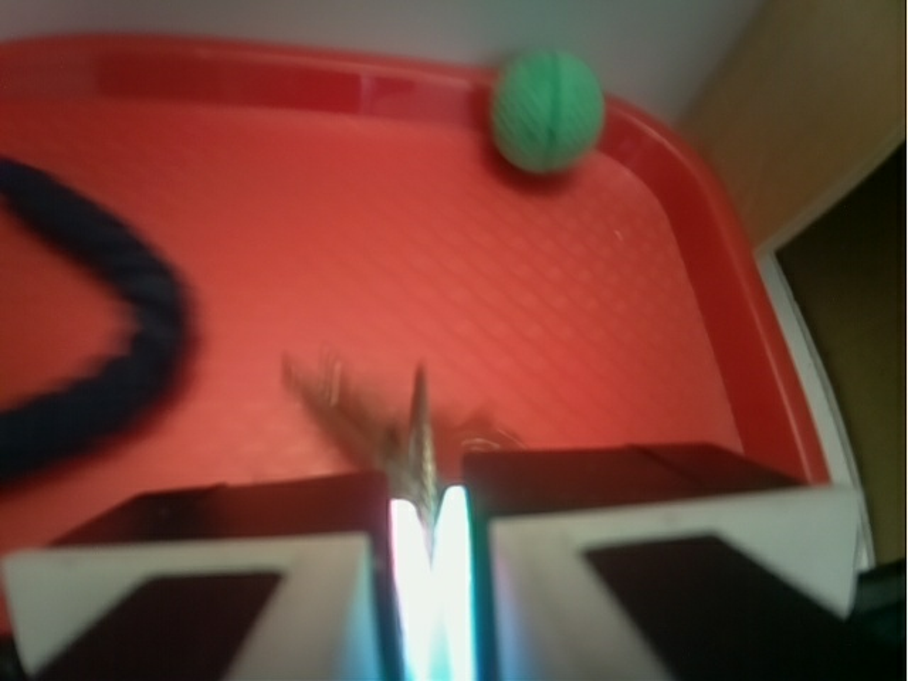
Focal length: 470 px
Query: To pick up the green ball seen at x=546, y=100, how wide is it across?
Result: ~4.0 cm
Query: The green ball seen at x=546, y=100 is how far from the camera?
Result: ~15.7 cm
